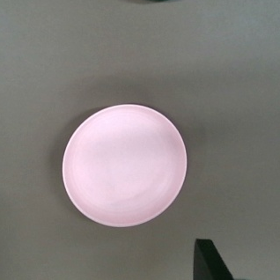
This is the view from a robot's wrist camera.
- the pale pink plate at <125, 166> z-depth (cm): 55.9
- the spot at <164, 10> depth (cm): 51.8
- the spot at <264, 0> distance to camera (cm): 54.9
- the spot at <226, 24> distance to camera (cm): 54.4
